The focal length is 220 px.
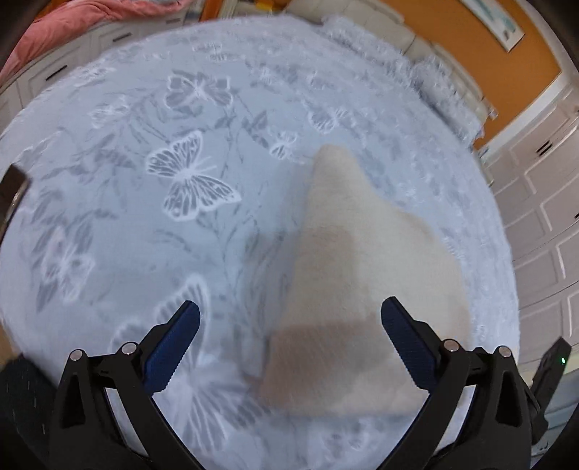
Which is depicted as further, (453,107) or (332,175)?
(453,107)

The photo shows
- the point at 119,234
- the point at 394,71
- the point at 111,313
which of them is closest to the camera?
the point at 111,313

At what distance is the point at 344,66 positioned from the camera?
2.208 ft

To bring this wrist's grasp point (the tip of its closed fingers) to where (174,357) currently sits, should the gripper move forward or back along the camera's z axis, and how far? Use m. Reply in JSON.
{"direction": "back", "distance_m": 0.054}

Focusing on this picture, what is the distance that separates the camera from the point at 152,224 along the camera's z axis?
181 mm

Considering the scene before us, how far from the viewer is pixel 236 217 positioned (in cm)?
22.0

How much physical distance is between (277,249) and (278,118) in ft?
0.734

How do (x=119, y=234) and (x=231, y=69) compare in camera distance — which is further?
(x=231, y=69)

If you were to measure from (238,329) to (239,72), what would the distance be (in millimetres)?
446

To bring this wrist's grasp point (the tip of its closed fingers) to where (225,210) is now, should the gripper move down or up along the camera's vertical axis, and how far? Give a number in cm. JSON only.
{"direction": "up", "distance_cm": 6.0}

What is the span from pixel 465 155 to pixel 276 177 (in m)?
1.369

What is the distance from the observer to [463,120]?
1.044m

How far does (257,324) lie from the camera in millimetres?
184

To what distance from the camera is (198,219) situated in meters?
0.202

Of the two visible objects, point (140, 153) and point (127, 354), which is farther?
point (140, 153)

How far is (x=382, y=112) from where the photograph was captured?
0.550 m

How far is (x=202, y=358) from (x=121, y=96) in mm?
375

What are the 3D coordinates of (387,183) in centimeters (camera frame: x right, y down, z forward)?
(17.5, -9.4, 36.4)

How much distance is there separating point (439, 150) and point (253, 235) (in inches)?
33.12

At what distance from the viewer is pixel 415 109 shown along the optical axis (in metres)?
0.837

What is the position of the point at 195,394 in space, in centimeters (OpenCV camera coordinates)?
(-7.7, 13.0, 13.6)

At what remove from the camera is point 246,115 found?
294mm

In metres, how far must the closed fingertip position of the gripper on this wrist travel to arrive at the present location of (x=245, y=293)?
0.074

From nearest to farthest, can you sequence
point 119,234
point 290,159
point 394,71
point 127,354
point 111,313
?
point 127,354, point 111,313, point 119,234, point 290,159, point 394,71

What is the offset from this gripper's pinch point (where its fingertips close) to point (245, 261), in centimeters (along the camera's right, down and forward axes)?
(-4.0, -1.0, 7.4)

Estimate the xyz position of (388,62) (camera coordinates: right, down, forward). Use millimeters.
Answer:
(614, -1070, 960)

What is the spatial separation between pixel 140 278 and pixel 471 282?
1.923 feet
